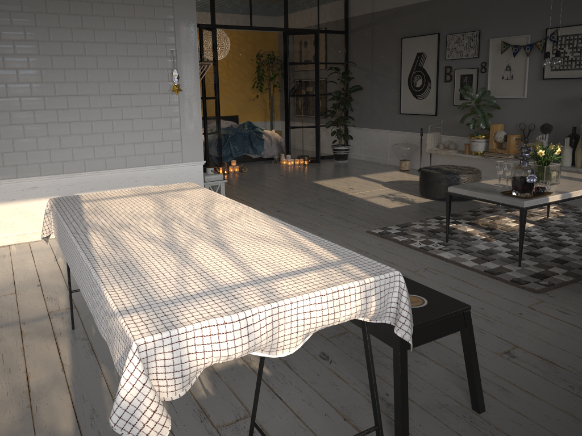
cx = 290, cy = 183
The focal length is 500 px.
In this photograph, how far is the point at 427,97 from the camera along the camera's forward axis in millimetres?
7876

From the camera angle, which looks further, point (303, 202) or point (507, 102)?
point (507, 102)

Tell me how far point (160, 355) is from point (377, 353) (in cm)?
165

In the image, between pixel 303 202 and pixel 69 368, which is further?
pixel 303 202

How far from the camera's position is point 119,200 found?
8.61 ft

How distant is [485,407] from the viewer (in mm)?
2120

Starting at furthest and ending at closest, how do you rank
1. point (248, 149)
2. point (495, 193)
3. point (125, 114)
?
1. point (248, 149)
2. point (125, 114)
3. point (495, 193)

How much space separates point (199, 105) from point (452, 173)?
2.97 metres

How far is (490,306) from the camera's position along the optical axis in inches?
122

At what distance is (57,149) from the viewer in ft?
15.2

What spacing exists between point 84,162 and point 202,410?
10.8ft

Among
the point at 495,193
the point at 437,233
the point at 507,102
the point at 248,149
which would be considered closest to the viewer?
the point at 495,193

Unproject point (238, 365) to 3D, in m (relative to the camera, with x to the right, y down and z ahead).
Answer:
(-0.26, 0.90, 2.48)

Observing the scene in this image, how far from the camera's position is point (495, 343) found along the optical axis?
2.65m

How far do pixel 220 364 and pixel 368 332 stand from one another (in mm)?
1126

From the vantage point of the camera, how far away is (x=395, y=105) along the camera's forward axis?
8551mm

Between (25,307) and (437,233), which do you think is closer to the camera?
(25,307)

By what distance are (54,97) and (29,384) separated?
116 inches

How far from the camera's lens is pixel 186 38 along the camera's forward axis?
16.7ft

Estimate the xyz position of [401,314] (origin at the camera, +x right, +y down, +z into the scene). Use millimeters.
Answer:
(332, 392, 1509)

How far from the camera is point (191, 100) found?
5207 millimetres

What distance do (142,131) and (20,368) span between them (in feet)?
9.49

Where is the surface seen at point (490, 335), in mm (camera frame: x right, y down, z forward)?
(1085, 827, 2740)
